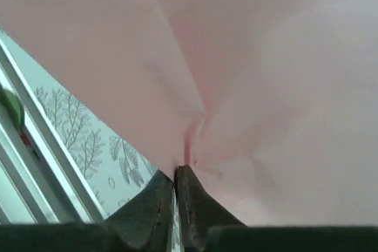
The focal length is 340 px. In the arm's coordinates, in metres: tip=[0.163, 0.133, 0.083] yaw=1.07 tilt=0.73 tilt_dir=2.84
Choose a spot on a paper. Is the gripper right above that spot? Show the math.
Paper: pixel (291, 67)
Spot straight below the gripper: (196, 140)
Offset right in the image ≈ 0.056 m
Offset up in the image ≈ 0.045 m
Image right, in the arm's axes = (cos(yaw), sin(yaw)) = (cos(1.07), sin(1.07)) = (0.480, 0.877)
Image up, in the arm's axes = (-sin(yaw), cos(yaw)) = (-0.877, 0.480)
Move = offset right × image right + offset up × image up = 0.056 × (0.480, 0.877) + 0.045 × (-0.877, 0.480) = (-0.013, 0.071) m
Goal = tip + move = (0.163, 0.133) + (-0.013, 0.071) = (0.150, 0.204) m
Distance to move = √((-0.013)² + 0.071²) = 0.072 m
Lined up (within 0.02 m)? 0.072 ≥ 0.02, so no
